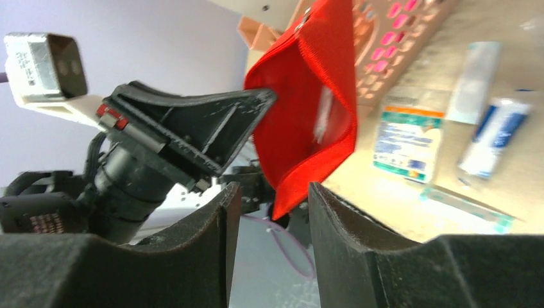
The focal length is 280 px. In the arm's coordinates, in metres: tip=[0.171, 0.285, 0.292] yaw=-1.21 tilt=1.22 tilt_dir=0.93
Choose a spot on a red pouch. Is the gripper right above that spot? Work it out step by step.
Red pouch: pixel (318, 44)
Spot straight below the gripper: (475, 174)
Gap right in the image ≈ 0.005 m (measured parallel to the ground, though from here the point appears left of the landing spot)
Gap up in the image ≈ 0.082 m
Image right, in the arm's axes = (cos(yaw), sin(yaw)) = (cos(-1.21), sin(-1.21)) = (0.353, -0.936)
Image up, in the arm's axes = (-sin(yaw), cos(yaw)) = (0.936, 0.353)
Move = gap right * image right + gap up * image up = 0.005 * (0.353, -0.936) + 0.082 * (0.936, 0.353) = (0.079, 0.024) m
Target = tip + move = (0.171, 0.285) + (0.079, 0.024) = (0.250, 0.309) m
Length of the move = sqrt(0.079^2 + 0.024^2) = 0.083 m
Lined up (within 0.02 m)? 0.083 >= 0.02, so no
